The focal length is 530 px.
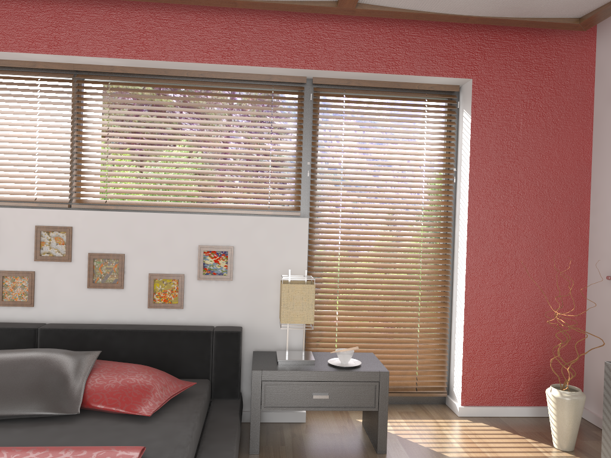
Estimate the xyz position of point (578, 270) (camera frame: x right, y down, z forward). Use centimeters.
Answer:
(173, 26, 336)

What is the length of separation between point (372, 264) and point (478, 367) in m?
0.92

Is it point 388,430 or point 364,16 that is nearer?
point 388,430

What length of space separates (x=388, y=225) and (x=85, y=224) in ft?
6.11

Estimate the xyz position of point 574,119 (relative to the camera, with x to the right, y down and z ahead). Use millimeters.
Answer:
(1703, -692, 3344)

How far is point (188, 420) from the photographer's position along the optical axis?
2259 millimetres

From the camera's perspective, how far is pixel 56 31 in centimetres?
307

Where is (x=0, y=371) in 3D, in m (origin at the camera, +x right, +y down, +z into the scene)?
(-1.31, 0.61, 2.26)

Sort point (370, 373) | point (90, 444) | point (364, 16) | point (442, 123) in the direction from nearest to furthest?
point (90, 444), point (370, 373), point (364, 16), point (442, 123)

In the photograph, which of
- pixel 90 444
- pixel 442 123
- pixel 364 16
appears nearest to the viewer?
pixel 90 444

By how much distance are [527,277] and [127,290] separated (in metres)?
2.43

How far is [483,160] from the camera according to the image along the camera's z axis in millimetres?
3298

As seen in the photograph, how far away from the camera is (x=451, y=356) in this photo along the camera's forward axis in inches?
137

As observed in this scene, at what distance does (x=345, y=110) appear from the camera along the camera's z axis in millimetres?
3462

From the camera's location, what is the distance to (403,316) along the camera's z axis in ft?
11.3

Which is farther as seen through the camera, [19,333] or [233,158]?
[233,158]

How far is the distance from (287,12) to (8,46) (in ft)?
5.35

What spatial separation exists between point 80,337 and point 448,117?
2.58 metres

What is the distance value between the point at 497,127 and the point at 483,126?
9 centimetres

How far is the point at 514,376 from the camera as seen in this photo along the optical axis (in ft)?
10.9

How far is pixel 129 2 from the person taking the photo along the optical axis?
3107mm

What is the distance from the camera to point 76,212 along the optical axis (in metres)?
3.00

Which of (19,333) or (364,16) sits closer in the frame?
(19,333)
